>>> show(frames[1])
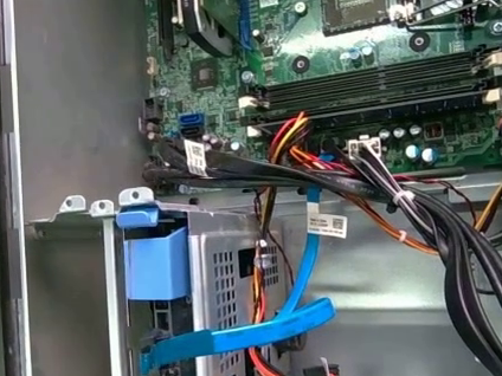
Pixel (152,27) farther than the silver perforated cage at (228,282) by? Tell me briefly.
137 mm farther.

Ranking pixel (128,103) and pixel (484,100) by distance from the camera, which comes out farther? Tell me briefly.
Pixel (128,103) is more distant.

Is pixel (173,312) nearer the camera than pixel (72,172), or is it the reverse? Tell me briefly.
Pixel (173,312) is nearer the lens.

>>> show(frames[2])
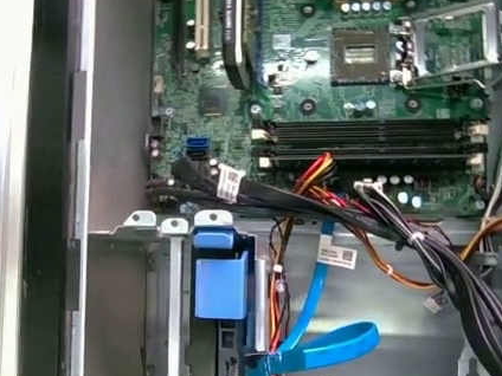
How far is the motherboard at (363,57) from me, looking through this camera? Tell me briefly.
Maybe 356 mm.

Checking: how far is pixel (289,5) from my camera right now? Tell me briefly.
Approximately 369 mm.

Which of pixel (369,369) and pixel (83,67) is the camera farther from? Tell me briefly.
I'd go with pixel (369,369).

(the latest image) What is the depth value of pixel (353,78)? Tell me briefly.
It's roughly 354 mm from the lens.

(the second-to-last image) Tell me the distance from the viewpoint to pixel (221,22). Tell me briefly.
I'd say 302 mm.

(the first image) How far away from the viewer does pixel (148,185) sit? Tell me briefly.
Approximately 351 mm.

